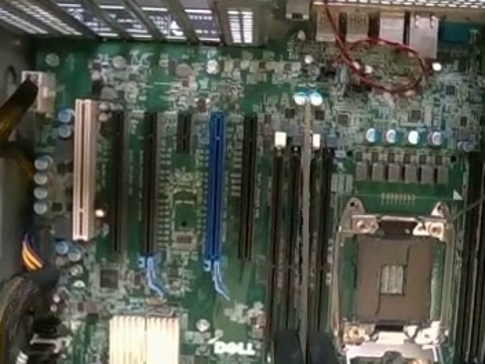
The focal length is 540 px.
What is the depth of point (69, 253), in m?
0.346
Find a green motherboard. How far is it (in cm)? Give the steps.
Pixel: (190, 145)
Endpoints: (35, 224), (470, 207)
Size in the image = √((470 − 35)² + (224 − 207)²) = 435 px
Real size ≈ 28.0 cm
Distance from the camera = focal length × real size / size in the image = 540 × 28.0 / 435 = 34.8 cm
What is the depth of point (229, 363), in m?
0.354
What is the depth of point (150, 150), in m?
0.339
